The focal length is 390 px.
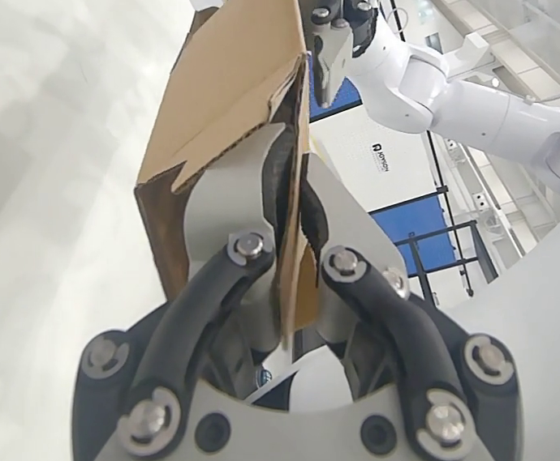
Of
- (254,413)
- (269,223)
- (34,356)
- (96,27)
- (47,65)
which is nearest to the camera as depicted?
(254,413)

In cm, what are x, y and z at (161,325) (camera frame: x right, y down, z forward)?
(-2.2, 1.8, 7.8)

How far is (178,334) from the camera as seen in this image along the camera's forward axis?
0.075m

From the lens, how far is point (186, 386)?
0.069 metres

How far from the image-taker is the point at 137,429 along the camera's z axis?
0.061 metres

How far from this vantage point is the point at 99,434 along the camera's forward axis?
6.9 cm

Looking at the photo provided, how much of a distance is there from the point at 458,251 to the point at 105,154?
296.6 centimetres

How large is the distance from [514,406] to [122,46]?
444 millimetres

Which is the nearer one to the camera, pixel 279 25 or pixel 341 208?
pixel 341 208

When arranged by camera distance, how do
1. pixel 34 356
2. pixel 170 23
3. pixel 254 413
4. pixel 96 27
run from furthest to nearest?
1. pixel 170 23
2. pixel 96 27
3. pixel 34 356
4. pixel 254 413

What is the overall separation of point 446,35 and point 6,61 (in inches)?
253.33

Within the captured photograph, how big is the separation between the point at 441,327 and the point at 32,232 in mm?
263

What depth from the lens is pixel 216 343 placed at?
8.2cm

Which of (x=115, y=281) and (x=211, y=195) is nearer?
(x=211, y=195)

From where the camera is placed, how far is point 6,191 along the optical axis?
9.60 inches

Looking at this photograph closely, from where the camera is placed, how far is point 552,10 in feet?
14.123

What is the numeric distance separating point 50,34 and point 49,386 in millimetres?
262

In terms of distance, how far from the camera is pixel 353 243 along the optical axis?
9.6cm

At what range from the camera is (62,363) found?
0.262 metres

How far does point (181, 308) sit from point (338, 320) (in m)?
0.034

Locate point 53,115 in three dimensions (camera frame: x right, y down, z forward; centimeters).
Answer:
(-17.3, -8.7, 28.9)

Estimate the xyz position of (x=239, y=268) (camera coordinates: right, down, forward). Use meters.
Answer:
(-0.009, 0.008, 0.088)

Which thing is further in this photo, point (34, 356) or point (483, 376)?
point (34, 356)
